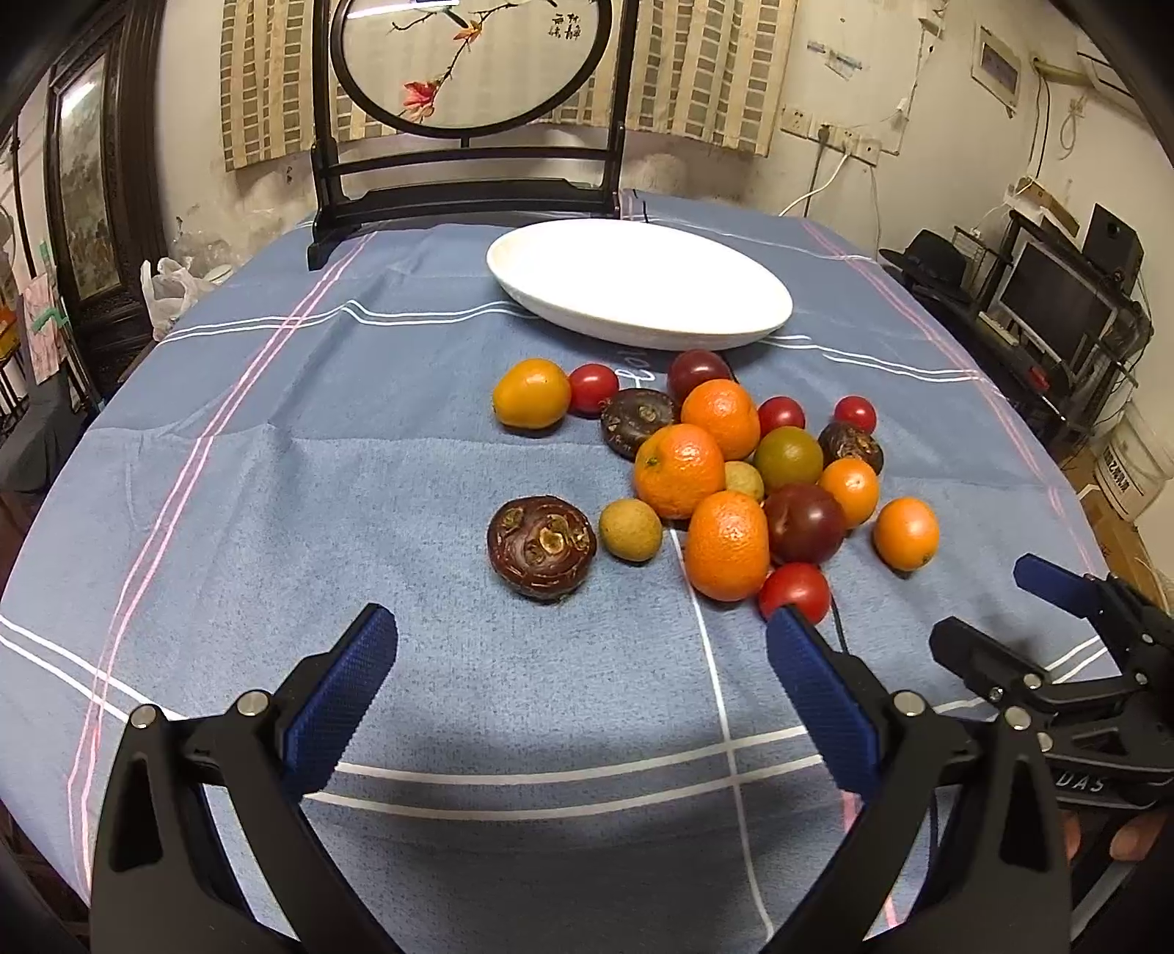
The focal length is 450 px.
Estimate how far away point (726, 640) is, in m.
0.167
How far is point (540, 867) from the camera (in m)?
0.107
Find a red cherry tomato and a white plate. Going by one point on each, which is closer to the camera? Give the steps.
Red cherry tomato: at (593, 382), depth ~ 24.2 cm
White plate: at (613, 279), depth ~ 37.1 cm
Comparison: 24.2 < 37.1
Closer: red cherry tomato
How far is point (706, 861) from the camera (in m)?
0.109
